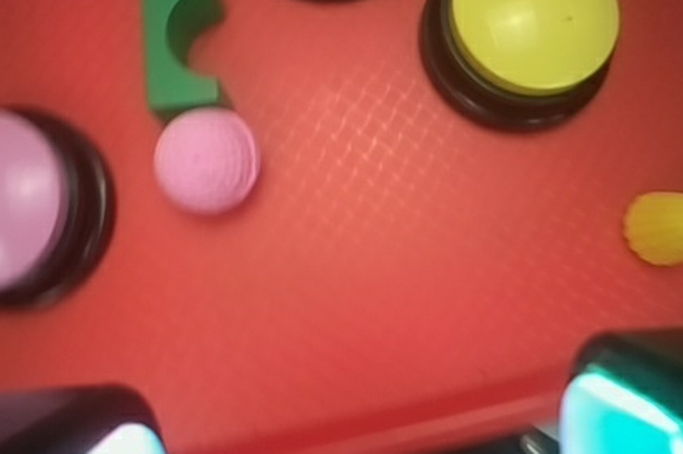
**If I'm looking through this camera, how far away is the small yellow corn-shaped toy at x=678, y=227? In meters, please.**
About 0.222 m from the camera.

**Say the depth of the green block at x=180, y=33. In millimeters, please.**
Depth: 232 mm.

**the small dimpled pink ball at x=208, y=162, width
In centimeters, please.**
About 4.0 cm, judging by the image.

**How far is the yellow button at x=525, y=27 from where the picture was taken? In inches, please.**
About 8.5 in.

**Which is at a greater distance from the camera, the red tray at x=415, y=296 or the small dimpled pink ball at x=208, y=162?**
That's the red tray.

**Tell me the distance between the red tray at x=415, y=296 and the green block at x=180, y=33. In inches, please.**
Approximately 6.0 in.

